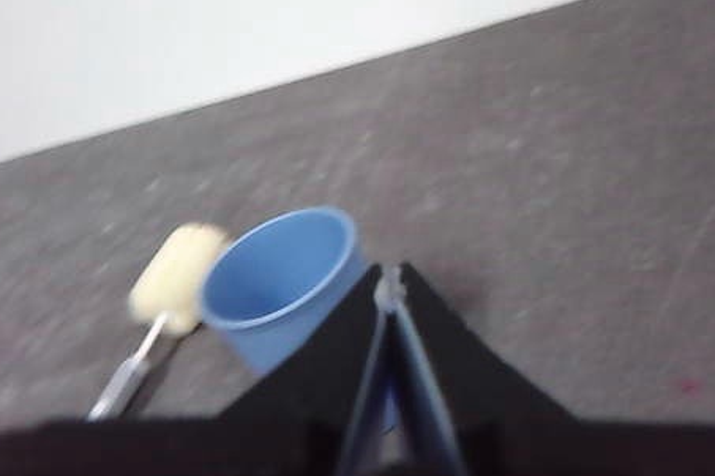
Q1. How far must you still advance to be level with the cup brush located at [166, 306] (centimeters)?
A1. about 31.2 centimeters

Q2. To point the jaws dead-on at the cup brush located at [166, 306], how much should they move horizontally and vertically in the end effector's frame (centimeters)?
A2. left by 15.7 centimeters, then down by 21.6 centimeters

